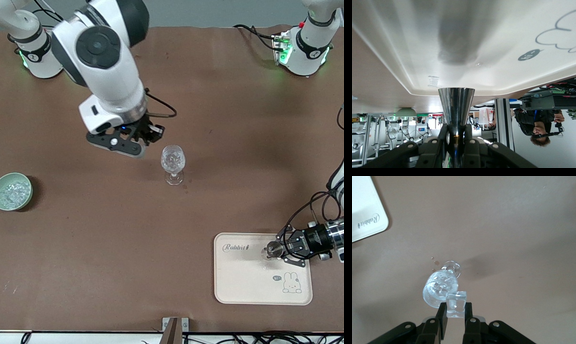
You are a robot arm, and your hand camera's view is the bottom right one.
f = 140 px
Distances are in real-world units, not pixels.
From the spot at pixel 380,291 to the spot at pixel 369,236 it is 21.4 centimetres.
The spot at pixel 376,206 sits 45.6 centimetres from the camera.
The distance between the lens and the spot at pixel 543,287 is 47.8 centimetres.
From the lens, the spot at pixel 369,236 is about 48.2 centimetres away.
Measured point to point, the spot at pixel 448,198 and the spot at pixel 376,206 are 25.0 centimetres apart.
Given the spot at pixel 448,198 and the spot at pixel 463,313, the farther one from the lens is the spot at pixel 448,198.
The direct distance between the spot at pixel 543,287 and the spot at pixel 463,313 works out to 43.4 centimetres.
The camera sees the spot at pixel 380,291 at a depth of 52.6 centimetres.
